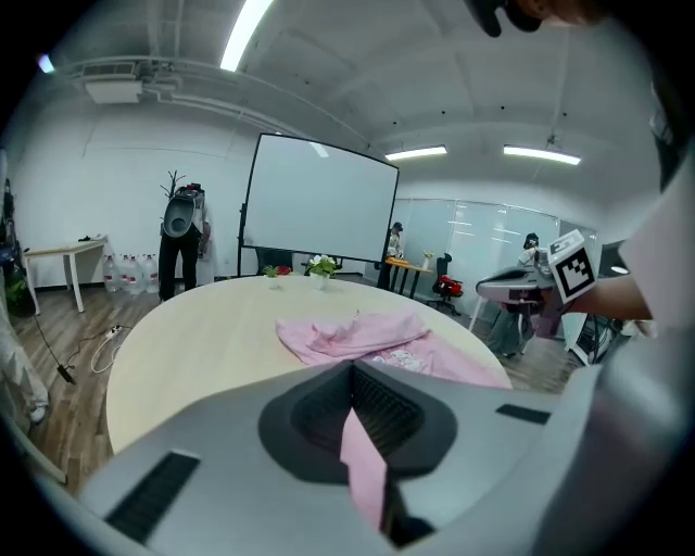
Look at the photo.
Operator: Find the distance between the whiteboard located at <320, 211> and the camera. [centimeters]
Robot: 120.4cm.
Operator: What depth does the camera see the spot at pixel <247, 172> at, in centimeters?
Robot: 228.3cm.
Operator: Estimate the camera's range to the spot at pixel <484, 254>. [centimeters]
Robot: 271.5cm.
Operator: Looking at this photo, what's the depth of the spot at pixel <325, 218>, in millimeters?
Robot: 1230mm.
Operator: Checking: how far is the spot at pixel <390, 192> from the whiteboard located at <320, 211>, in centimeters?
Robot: 63.7cm.
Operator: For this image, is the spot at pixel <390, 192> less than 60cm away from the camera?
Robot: No.
